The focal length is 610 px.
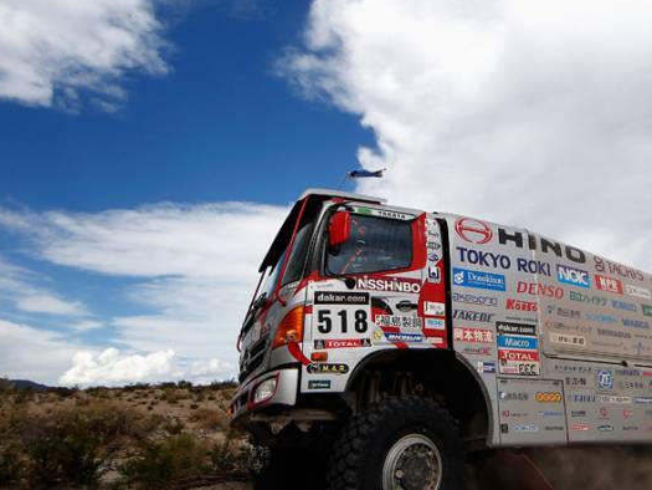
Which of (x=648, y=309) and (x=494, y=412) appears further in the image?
(x=648, y=309)

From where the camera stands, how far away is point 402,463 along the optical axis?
15.7 feet

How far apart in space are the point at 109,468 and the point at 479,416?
27.8ft

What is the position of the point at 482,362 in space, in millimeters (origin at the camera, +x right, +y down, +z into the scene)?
(1467, 1101, 5541)

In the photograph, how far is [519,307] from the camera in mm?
6014

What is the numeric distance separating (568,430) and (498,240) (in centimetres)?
205

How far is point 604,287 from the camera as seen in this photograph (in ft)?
22.9

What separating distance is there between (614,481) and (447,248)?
11.1 feet

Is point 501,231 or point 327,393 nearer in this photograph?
point 327,393

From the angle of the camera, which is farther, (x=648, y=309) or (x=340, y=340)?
(x=648, y=309)

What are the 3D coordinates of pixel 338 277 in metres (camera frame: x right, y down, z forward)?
(0.12, 0.29, 5.16)

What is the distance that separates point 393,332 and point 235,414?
75.8 inches

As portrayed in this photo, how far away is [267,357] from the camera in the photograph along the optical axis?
5259mm

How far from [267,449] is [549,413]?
369 centimetres

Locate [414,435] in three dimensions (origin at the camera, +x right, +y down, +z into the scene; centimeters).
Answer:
(73, 157, 490)

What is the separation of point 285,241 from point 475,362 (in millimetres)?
2311

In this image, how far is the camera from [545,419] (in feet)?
19.0

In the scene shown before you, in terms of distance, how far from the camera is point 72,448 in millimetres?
10508

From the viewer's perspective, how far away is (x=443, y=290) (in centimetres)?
557

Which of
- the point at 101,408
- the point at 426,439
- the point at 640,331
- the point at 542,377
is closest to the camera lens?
the point at 426,439

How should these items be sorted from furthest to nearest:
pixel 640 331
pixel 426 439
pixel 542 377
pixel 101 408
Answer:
pixel 101 408 → pixel 640 331 → pixel 542 377 → pixel 426 439

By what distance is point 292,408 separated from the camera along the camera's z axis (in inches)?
196

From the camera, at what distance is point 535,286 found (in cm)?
625
